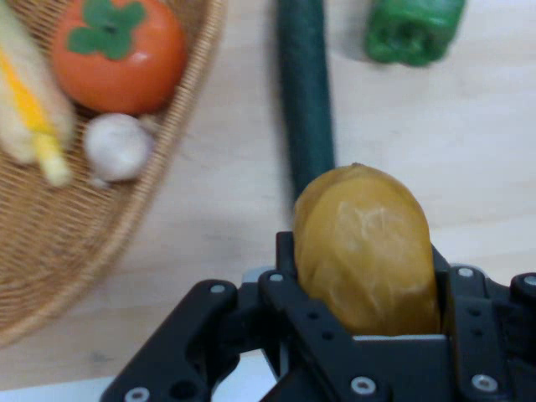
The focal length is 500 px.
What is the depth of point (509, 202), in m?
0.36
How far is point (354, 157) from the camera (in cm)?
37.6
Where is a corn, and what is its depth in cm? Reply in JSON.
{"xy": [29, 105], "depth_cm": 34.5}
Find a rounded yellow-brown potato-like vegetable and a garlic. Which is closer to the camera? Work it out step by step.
Rounded yellow-brown potato-like vegetable: at (364, 246), depth ≈ 15.1 cm
Garlic: at (117, 146), depth ≈ 33.3 cm
Comparison: 15.1 < 33.3
Closer: rounded yellow-brown potato-like vegetable
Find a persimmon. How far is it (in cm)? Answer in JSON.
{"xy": [117, 54], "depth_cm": 33.1}
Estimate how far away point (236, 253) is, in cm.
35.8
